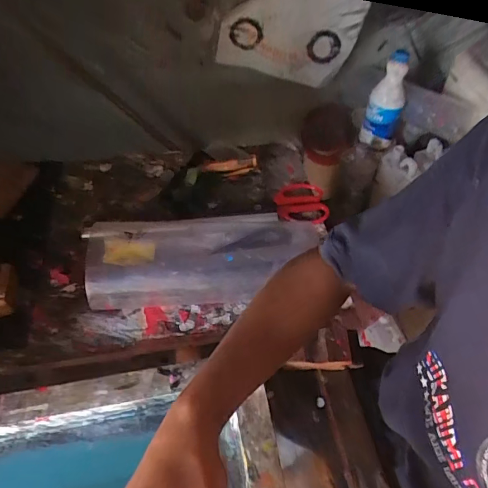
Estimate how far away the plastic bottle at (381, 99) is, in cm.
90.1
